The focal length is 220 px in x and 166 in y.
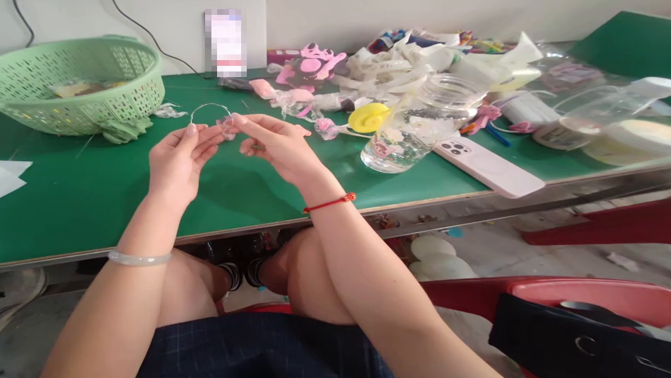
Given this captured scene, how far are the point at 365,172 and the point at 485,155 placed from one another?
8.09 inches

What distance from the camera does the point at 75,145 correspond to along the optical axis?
0.265 m

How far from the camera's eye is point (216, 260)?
0.619m

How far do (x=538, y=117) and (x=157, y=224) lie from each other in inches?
26.95

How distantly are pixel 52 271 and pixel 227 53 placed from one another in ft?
3.192

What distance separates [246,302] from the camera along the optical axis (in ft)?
2.670

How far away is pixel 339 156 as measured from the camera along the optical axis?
39.7 centimetres

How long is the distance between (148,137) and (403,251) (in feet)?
3.713

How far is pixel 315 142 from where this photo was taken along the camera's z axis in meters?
0.405

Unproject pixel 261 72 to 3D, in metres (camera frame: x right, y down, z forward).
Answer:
(-0.176, -0.390, 0.515)

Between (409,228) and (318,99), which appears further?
(409,228)

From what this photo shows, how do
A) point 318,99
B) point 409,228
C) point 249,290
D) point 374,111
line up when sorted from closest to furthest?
point 374,111
point 318,99
point 249,290
point 409,228

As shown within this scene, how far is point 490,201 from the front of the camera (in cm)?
141.6

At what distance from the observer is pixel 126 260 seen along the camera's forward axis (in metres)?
0.172

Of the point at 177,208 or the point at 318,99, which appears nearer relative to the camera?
the point at 177,208

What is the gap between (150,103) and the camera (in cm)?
31.5

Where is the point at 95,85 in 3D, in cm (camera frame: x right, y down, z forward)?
(-49.2, -29.0, 32.6)

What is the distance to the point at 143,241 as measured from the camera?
0.594 feet

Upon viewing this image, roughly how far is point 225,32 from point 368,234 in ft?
2.264

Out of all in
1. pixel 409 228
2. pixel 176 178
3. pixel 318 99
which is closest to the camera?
pixel 176 178

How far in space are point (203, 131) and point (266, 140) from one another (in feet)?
0.295

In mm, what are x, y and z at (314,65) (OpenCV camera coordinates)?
(-41, -347, 463)
